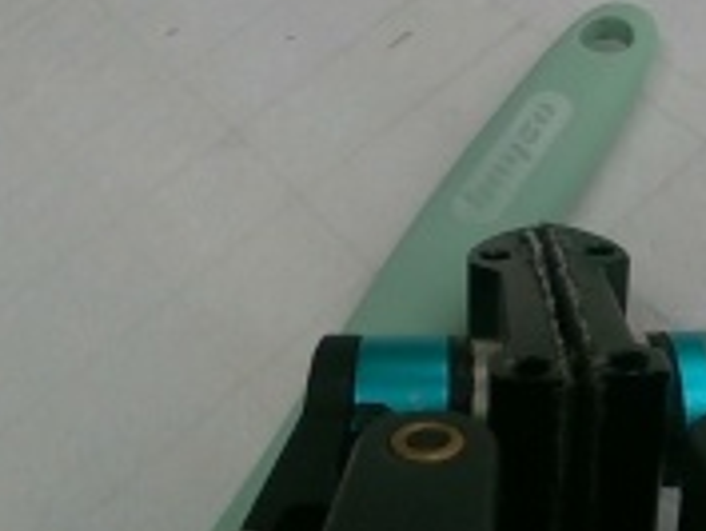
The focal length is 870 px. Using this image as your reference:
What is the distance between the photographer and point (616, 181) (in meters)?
0.113

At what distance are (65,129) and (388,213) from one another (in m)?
0.062

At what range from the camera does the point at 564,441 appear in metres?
0.072

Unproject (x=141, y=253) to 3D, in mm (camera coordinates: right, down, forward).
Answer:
(-31, -2, 134)

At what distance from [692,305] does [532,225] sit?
24 millimetres

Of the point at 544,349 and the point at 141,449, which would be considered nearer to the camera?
the point at 544,349

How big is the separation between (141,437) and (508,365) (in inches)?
2.46

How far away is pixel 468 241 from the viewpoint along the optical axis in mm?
103

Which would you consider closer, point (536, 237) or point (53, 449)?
point (536, 237)

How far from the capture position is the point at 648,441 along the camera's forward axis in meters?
0.070

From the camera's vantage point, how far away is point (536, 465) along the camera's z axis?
0.234ft

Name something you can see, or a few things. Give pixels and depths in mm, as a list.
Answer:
- spatula (492, 185): 105 mm

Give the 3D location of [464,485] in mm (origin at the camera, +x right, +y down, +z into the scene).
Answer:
(8, 15, 60)

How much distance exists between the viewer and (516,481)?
0.072 m

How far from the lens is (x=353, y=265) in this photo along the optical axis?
4.80 inches

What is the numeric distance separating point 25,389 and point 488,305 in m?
0.071

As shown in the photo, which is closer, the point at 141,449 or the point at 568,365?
the point at 568,365

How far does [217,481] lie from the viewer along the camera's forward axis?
111 mm
